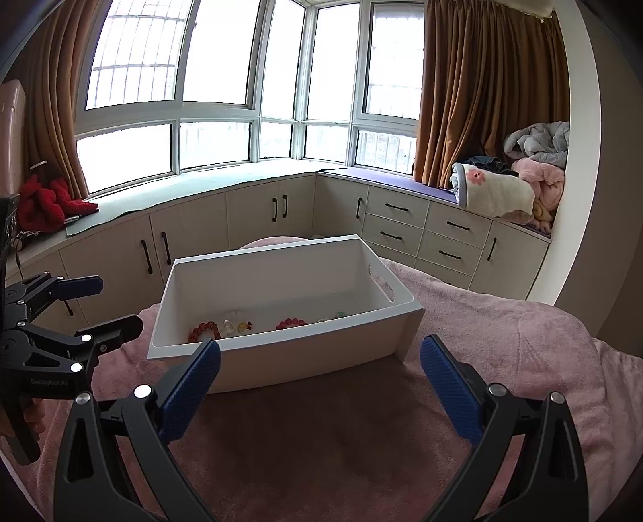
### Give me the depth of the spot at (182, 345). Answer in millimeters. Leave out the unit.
196

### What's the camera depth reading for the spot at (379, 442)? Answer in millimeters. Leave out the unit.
208

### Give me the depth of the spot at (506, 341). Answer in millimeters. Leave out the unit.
298

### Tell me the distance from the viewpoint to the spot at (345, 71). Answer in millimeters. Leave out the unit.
1638

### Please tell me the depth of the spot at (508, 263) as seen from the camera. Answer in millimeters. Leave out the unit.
1051

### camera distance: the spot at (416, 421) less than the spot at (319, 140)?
Yes

